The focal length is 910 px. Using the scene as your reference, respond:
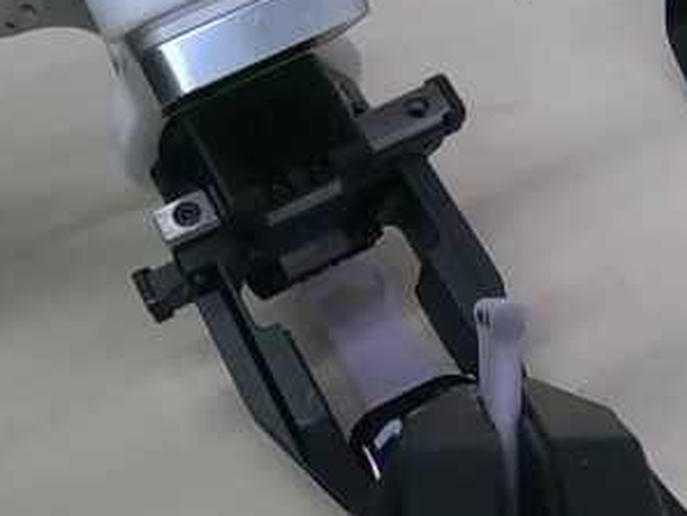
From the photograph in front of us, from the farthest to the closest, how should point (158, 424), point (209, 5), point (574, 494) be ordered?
point (158, 424)
point (209, 5)
point (574, 494)

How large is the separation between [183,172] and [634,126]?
0.155 metres

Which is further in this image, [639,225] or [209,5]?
[639,225]

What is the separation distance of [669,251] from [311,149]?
0.346ft

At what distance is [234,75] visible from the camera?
19.0cm

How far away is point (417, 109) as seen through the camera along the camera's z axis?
212 mm

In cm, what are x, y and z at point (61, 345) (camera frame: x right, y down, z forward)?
(-8.6, 2.7, 28.1)

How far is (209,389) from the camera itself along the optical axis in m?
0.244

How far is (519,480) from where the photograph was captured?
80 mm

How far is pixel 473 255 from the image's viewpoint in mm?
210

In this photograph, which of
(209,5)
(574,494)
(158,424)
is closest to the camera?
(574,494)

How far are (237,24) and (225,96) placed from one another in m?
0.018

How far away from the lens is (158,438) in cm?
23.6

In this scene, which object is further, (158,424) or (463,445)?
(158,424)

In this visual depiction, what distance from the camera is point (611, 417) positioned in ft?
0.265

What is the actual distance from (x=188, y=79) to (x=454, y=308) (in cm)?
7.7

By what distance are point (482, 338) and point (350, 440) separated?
0.119m

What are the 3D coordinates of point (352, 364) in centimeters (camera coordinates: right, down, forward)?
(0.3, 2.8, 23.5)

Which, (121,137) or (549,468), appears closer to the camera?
(549,468)

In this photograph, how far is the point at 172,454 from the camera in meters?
0.230

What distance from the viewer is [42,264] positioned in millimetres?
320

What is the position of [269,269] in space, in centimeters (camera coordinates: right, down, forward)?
(-1.8, 0.3, 22.5)

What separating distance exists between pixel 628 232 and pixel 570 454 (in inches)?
7.49
